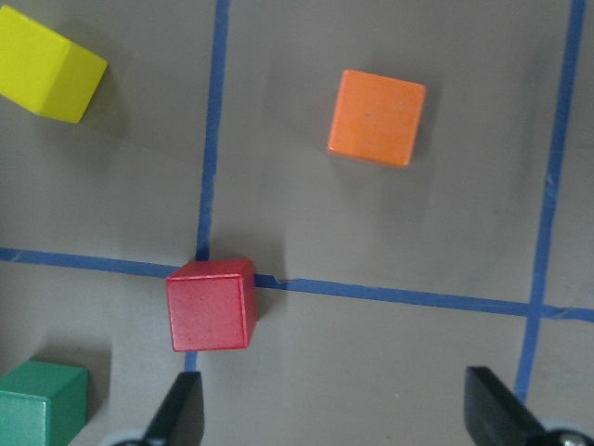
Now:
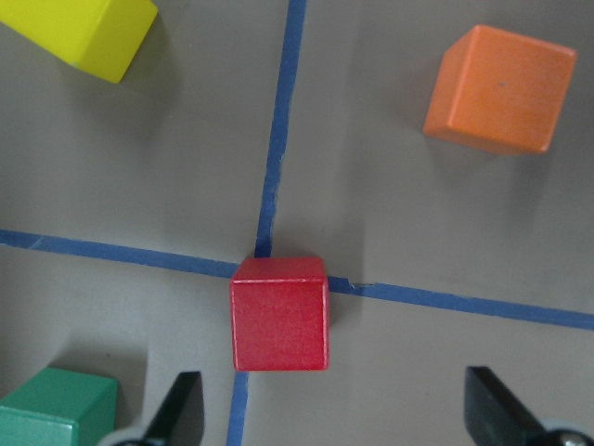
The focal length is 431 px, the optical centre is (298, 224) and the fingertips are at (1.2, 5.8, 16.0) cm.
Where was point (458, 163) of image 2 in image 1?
[357, 176]
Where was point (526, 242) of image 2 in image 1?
[418, 239]
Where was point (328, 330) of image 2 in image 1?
[251, 317]
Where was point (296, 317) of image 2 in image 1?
[221, 306]
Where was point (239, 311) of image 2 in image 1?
[175, 303]
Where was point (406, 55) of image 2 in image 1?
[309, 91]
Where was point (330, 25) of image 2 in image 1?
[246, 70]
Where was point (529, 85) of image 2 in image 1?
[389, 115]
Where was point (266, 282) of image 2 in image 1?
[195, 278]
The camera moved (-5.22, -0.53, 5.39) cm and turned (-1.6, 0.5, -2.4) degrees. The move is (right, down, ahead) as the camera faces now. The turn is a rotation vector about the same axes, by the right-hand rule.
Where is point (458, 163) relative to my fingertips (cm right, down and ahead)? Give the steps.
Same point in image 1: (357, 176)
Lens distortion: small
With the camera's turn undone = (357, 176) rotated by (1.6, -0.5, 2.4) degrees = (356, 166)
Disparity in x = 356 − 458 = -102 px
Pixels from centre = 356 − 298 = 58 px
Depth = (focal length × move right − pixels from centre × move ahead) ÷ disparity = (431 × (-5.22) − 58 × 5.39) ÷ (-102) = (-2249.82 − 312.62) ÷ (-102) = -2562.44 ÷ (-102) = 25.1 cm
Right of the camera = (x − centre x) × depth ÷ focal length = (458 − 298) × 25.1 ÷ 431 = 9.3 cm
Down from the camera = (y − centre y) × depth ÷ focal length = (163 − 224) × 25.1 ÷ 431 = -3.6 cm
From the fingertips = (right, down, depth) − fingertips = (9.3, -3.6, 25.1) − (1.2, 5.8, 16.0) = (8.1, -9.4, 9.1) cm
Between the fingers? no
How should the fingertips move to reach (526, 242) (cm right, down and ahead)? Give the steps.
Same point in image 1: (418, 239)
Lens distortion: small
With the camera's turn undone = (418, 239) rotated by (1.6, -0.5, 2.4) degrees = (413, 232)
Disparity in x = 413 − 526 = -113 px
Pixels from centre = 413 − 298 = 115 px
Depth = (focal length × move right − pixels from centre × move ahead) ÷ disparity = (431 × (-5.22) − 115 × 5.39) ÷ (-113) = (-2249.82 − 619.85) ÷ (-113) = -2869.67 ÷ (-113) = 25.4 cm
Right of the camera = (x − centre x) × depth ÷ focal length = (526 − 298) × 25.4 ÷ 431 = 13.4 cm
Down from the camera = (y − centre y) × depth ÷ focal length = (242 − 224) × 25.4 ÷ 431 = 1.1 cm
From the fingertips = (right, down, depth) − fingertips = (13.4, 1.1, 25.4) − (1.2, 5.8, 16.0) = (12.2, -4.7, 9.4) cm
Between the fingers? no
